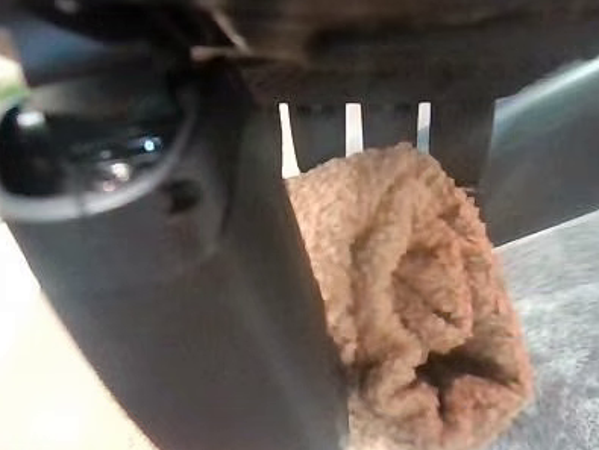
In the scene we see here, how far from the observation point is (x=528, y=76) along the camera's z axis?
2.44 inches

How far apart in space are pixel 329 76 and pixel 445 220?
3.8 centimetres

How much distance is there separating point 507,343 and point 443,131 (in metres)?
0.047

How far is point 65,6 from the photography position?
2.12 inches

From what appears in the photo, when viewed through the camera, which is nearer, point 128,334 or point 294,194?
point 128,334

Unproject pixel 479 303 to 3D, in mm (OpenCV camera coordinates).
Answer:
(35, 15, 85)

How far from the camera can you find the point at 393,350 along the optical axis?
3.19 inches

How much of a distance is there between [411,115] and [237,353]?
6.2cm

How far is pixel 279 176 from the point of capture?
7.0 cm

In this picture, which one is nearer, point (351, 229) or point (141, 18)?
point (141, 18)

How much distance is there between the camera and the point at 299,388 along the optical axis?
7.8 centimetres

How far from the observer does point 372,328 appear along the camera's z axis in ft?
0.268

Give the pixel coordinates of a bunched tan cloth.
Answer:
(416, 306)

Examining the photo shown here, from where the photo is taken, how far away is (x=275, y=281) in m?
0.069

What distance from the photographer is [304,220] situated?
3.40 inches

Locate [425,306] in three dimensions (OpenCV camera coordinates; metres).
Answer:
(0.023, 0.015, 0.083)
